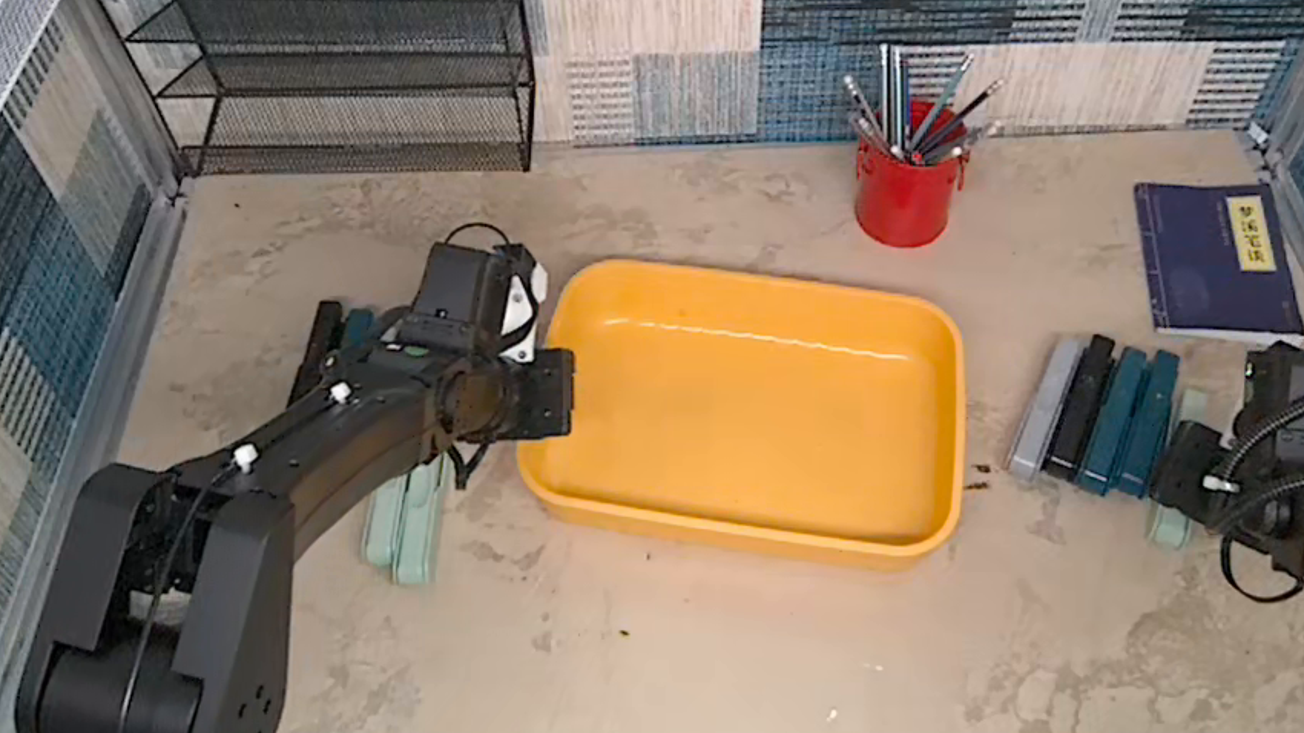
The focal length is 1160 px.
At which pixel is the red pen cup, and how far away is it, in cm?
(901, 201), 111.5 cm
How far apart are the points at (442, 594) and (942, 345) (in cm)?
46.4
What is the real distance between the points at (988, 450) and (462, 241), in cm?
54.4
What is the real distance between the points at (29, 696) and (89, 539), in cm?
6.6
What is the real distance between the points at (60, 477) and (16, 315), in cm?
16.1
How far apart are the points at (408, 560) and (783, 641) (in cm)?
29.9
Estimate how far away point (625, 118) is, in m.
1.24
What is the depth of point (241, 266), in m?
1.14
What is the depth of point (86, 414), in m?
1.10
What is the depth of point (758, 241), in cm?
116.1
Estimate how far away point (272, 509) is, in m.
0.51
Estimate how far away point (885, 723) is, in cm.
86.6
